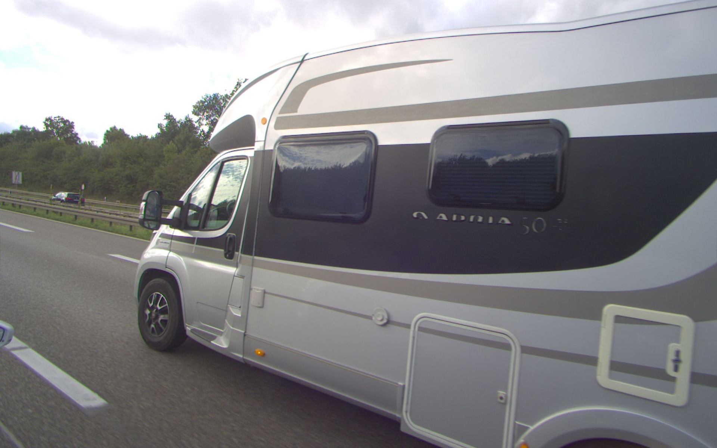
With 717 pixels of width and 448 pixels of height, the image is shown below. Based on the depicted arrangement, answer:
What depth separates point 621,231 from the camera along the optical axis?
1.77m

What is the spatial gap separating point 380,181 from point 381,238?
0.40 m

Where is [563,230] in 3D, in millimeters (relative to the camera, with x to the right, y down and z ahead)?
(1044, -15, 1890)

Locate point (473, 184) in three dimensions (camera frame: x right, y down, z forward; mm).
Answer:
(666, -281, 2166)

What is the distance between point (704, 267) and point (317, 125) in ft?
7.85

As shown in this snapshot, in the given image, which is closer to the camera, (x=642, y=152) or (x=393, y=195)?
(x=642, y=152)

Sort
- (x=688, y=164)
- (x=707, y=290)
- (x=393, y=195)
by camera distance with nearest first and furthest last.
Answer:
(x=707, y=290) < (x=688, y=164) < (x=393, y=195)

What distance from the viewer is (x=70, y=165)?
59402 millimetres

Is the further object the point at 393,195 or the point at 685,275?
the point at 393,195

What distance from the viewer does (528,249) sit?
1963 millimetres

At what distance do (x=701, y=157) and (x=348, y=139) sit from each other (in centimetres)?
187

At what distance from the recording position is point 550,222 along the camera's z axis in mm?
1935

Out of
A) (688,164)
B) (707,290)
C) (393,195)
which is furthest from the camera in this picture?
(393,195)

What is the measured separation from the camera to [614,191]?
1846mm

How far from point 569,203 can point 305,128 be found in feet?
6.32

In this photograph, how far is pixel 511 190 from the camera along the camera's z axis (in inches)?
79.6

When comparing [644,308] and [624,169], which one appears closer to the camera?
[644,308]

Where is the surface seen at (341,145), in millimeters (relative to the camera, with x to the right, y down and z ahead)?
(-131, -610, 2619)

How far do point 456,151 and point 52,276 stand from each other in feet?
24.8

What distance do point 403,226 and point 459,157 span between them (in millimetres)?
532

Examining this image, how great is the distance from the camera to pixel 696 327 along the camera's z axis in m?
1.63

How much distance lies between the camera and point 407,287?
2273mm

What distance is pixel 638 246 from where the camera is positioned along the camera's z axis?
1.73 m
